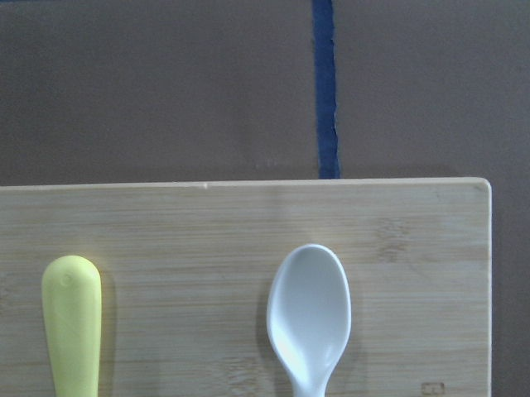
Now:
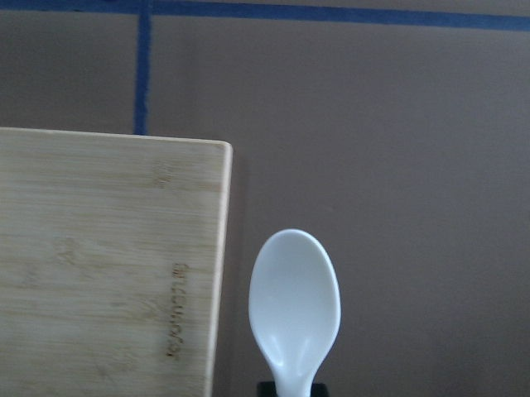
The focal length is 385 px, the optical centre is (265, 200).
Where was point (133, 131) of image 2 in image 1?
[320, 174]
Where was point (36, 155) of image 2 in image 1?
[183, 228]
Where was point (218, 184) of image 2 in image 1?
[481, 247]
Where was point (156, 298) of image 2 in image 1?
out of view
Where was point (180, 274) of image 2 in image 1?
out of view
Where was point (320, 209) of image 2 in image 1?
out of view
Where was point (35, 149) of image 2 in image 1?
[181, 218]
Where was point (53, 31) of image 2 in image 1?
[185, 31]
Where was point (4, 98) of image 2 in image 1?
[113, 141]
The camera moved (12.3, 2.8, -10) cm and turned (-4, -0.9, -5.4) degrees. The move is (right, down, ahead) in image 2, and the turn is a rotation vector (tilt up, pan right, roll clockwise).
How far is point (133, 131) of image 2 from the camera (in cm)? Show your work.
Match in image 1: (320, 174)
Lens distortion: small
Without the rotation = (320, 174) rotated by (4, 0.9, 5.4) degrees = (330, 152)
Disparity in x = 330 - 133 = 197 px
Pixels from centre = 330 - 265 = 65 px
Depth = (focal length * move right - pixels from centre * move ahead) / disparity = (385 * 12.3 - 65 * (-10)) / 197 = (4735.5 - (-650)) / 197 = 5385.5 / 197 = 27.3 cm
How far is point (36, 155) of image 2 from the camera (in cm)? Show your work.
Match in image 1: (183, 228)
Lens distortion: small
Without the rotation = (183, 228) rotated by (4, 0.9, 5.4) degrees = (188, 194)
Disparity in x = 188 - 36 = 152 px
Pixels from centre = 188 - 265 = -77 px
Depth = (focal length * move right - pixels from centre * move ahead) / disparity = (385 * 12.3 - (-77) * (-10)) / 152 = (4735.5 - 770) / 152 = 3965.5 / 152 = 26.1 cm
